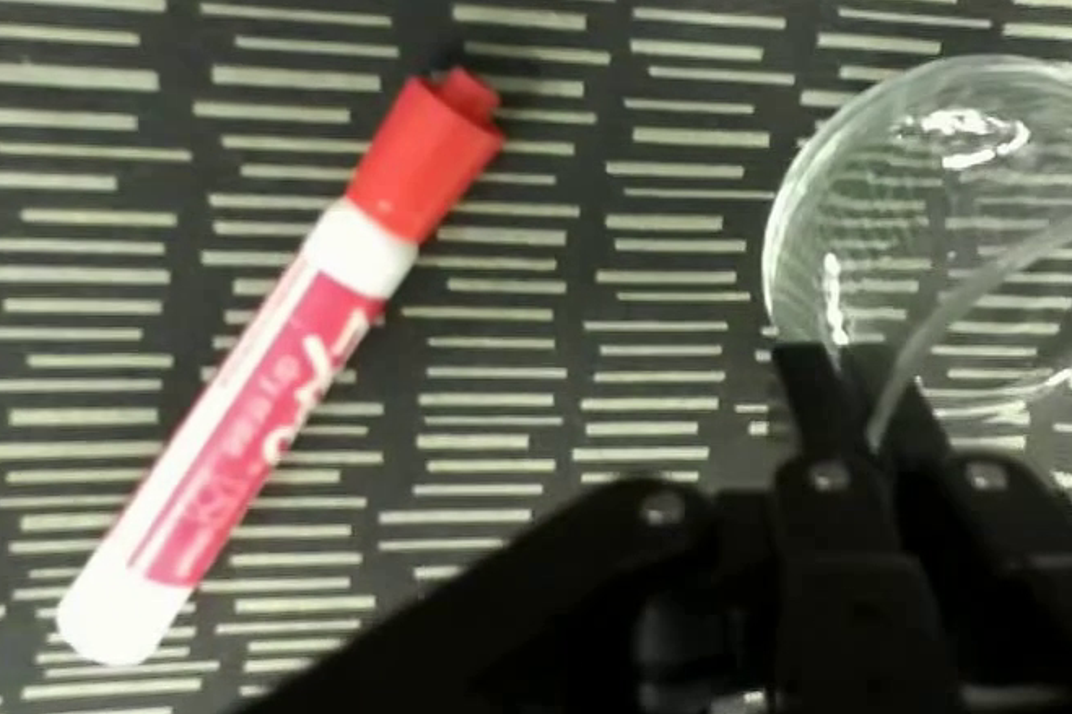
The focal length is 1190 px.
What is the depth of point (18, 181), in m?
0.195
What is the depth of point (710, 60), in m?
0.212
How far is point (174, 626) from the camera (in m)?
0.229
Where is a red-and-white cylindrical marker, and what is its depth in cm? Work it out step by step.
Position in the image: (436, 140)
Edge pixels: (82, 655), (477, 80)
Size in the image = sqrt((477 - 82)^2 + (655 - 80)^2) = 698 px
Physical size ≈ 12.1 cm
Distance = focal length * physical size / size in the image = 1190 * 12.1 / 698 = 20.6 cm
